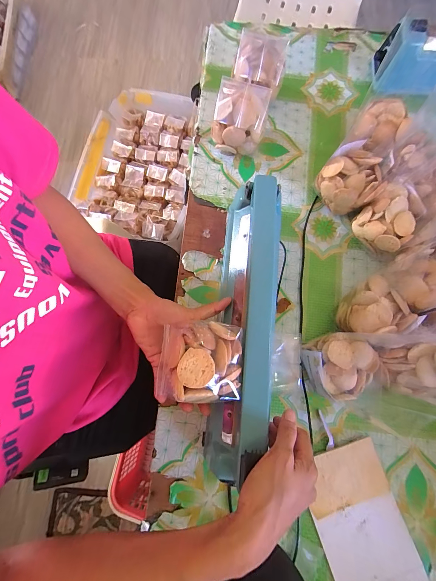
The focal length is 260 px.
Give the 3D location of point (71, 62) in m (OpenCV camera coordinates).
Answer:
(-0.746, -1.163, 1.348)

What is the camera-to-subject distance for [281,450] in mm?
247

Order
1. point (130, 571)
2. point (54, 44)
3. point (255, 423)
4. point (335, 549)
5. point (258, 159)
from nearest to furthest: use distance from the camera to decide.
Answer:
1. point (130, 571)
2. point (255, 423)
3. point (335, 549)
4. point (258, 159)
5. point (54, 44)

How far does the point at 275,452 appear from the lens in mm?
245

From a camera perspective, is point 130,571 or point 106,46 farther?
point 106,46

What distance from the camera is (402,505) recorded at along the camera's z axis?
37.0cm

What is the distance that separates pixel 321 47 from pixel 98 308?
0.651 metres

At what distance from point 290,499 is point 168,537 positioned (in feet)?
0.361

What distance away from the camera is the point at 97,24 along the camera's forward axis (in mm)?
1445

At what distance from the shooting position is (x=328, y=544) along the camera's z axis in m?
0.358

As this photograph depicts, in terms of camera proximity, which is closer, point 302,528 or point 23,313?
point 23,313

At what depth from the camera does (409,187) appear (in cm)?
38.9

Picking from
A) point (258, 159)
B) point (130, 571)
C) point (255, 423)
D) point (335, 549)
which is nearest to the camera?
point (130, 571)

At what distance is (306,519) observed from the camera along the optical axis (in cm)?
37.0

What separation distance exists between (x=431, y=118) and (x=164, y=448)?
0.731 m

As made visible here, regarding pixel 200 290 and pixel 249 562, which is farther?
pixel 200 290

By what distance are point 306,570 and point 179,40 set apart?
76.00 inches

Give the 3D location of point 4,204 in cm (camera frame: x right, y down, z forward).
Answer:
(-18.7, -7.6, 23.1)

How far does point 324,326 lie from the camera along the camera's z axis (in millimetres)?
423

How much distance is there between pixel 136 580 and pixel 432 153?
583 millimetres

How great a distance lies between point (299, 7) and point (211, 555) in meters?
1.328

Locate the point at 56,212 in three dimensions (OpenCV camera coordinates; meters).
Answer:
(-0.195, -0.094, 0.318)

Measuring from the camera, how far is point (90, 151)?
3.393 feet
